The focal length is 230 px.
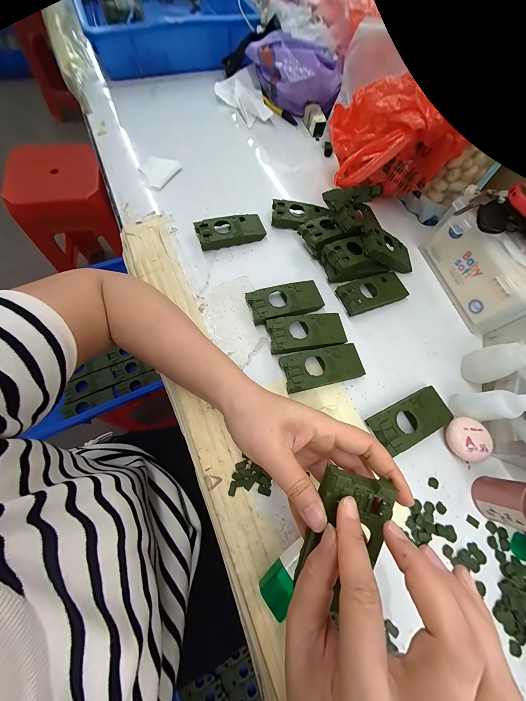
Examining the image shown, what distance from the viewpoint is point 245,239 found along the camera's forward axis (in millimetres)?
364

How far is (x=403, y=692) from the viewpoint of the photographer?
100mm

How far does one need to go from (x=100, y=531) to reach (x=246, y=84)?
799 mm

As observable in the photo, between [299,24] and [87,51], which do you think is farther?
[87,51]

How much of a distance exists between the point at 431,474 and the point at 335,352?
179 millimetres

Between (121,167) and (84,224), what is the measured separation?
526 millimetres

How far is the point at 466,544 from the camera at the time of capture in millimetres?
252

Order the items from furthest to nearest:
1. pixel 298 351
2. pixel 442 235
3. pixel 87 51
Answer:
pixel 87 51, pixel 442 235, pixel 298 351

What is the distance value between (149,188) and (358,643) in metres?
0.554

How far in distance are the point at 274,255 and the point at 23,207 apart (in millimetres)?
772

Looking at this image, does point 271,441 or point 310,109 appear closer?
point 271,441

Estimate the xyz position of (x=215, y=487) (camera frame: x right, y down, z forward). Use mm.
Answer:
(-51, 147, 251)

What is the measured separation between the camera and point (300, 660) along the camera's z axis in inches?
4.94

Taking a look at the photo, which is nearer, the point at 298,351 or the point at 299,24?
the point at 298,351

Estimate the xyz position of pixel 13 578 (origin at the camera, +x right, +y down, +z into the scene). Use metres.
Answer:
(-0.144, 0.132, 0.135)

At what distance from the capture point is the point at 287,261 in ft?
1.210

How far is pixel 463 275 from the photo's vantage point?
1.117ft

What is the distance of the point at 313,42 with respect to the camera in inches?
16.43

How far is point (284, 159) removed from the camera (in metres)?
0.594

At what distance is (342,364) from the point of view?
0.297 meters

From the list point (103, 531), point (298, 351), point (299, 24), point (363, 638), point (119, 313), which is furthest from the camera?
point (299, 24)

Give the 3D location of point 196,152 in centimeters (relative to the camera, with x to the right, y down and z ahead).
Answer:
(-15.4, -45.5, 53.8)

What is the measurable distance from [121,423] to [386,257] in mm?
729
